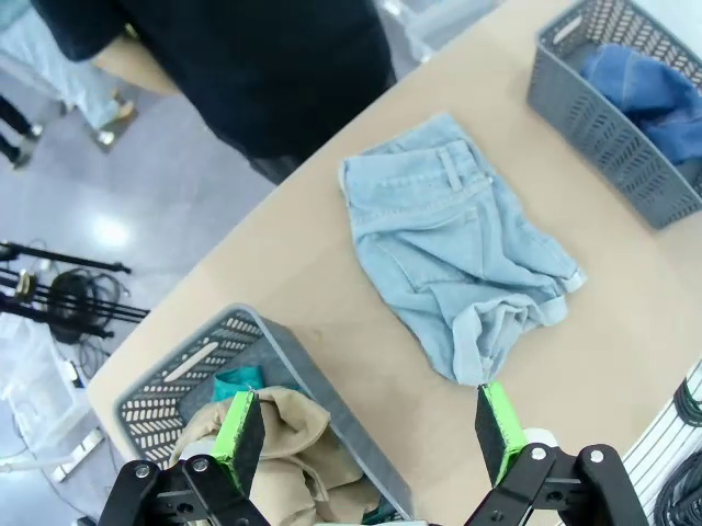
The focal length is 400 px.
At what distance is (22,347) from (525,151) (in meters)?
2.309

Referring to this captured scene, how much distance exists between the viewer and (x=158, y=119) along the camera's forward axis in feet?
5.618

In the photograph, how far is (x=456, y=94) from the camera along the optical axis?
0.520 metres

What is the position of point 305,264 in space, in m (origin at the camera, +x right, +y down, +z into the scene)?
(-0.058, 0.000, 0.508)

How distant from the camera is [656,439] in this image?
1.615 feet

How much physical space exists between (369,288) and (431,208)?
0.404 feet

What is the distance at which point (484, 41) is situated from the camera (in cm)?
53.2

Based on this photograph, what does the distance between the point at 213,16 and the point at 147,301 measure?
1.411 m

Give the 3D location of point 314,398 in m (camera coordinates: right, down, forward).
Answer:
(-0.033, 0.122, 0.348)

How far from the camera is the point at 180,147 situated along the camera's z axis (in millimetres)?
1647

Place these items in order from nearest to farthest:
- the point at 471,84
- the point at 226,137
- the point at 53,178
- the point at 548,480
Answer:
1. the point at 548,480
2. the point at 471,84
3. the point at 226,137
4. the point at 53,178

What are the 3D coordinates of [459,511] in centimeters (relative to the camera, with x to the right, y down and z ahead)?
(13.4, 30.5, 41.3)

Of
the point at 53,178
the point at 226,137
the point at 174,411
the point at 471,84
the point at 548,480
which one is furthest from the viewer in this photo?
the point at 53,178

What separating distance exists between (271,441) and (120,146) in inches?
76.64

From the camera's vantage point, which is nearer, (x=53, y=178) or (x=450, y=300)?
(x=450, y=300)

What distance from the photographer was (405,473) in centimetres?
43.5

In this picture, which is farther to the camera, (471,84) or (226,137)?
(226,137)

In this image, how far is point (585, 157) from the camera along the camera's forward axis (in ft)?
1.542

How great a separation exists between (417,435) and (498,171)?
34.9 centimetres

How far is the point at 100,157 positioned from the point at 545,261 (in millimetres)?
2107

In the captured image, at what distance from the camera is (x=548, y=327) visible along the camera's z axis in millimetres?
440

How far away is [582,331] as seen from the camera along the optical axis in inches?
16.95

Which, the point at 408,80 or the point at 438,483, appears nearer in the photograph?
the point at 438,483
